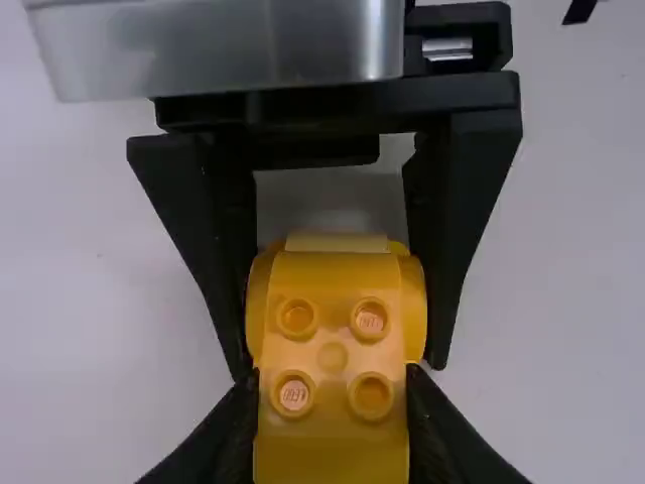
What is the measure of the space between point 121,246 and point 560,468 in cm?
17.4

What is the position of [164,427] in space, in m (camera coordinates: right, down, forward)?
(-0.055, 0.059, 0.128)

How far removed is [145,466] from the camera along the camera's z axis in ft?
0.41

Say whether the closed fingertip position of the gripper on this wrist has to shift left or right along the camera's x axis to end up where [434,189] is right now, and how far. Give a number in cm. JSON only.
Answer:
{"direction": "right", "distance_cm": 2.6}

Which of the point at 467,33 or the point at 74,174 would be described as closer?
the point at 467,33

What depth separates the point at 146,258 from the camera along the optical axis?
15.2cm

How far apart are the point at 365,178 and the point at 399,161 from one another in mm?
18

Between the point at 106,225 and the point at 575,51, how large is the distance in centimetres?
24.1

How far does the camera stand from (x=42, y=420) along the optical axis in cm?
12.8

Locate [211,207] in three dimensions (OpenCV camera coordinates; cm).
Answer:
(-3.0, -1.0, 9.9)

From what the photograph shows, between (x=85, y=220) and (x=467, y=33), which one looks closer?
(x=467, y=33)

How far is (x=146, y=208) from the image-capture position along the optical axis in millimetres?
161

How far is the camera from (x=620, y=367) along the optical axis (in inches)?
5.43

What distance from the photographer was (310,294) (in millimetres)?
94

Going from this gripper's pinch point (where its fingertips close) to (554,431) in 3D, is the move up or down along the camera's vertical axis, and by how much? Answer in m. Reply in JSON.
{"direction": "down", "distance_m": 0.027}

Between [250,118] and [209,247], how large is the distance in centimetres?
3.6

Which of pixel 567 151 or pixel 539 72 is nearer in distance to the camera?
pixel 567 151

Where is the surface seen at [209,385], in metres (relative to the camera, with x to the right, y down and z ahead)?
(-0.042, 0.048, 0.134)

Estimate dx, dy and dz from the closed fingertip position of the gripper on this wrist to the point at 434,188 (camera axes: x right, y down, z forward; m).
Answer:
(0.026, -0.049, 0.007)

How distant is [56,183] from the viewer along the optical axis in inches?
6.52

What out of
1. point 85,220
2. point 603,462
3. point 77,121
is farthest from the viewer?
point 77,121

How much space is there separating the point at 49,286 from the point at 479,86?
15.9 cm

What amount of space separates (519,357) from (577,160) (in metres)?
0.10

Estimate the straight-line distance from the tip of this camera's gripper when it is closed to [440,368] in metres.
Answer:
0.05

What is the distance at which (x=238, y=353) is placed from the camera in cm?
11.8

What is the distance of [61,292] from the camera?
0.15 m

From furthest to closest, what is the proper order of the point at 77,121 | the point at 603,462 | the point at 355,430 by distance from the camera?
the point at 77,121 → the point at 603,462 → the point at 355,430
